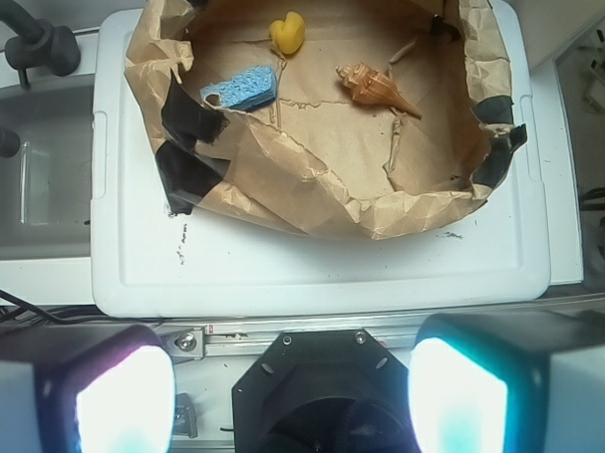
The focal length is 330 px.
Q1. Depth to pixel (350, 177), please. Reply in plain English.
A1. Looks like 27.3 centimetres.

Q2. Please determine how far apart pixel (361, 9) and pixel (350, 177) are. Reply in plain English.
A2. About 15.1 centimetres apart.

Q3. Using depth, how far is pixel (340, 260) from pixel (259, 14)? Reply in plain English.
A3. Best guess: 22.3 centimetres.

Q4. If I drew a straight line from pixel (278, 248) to pixel (412, 142), how long would it be? Reply in plain English.
A4. That's roughly 14.3 centimetres.

Q5. Depth estimate for pixel (377, 142), please. Reply in plain English.
A5. That's 27.8 centimetres.

Q6. Find the distance between pixel (278, 248) and the camera. Reply in plain English.
A6. It's 27.2 centimetres away.

Q7. What's the camera depth reading for pixel (340, 260)? Reply in plain English.
A7. 27.4 centimetres.

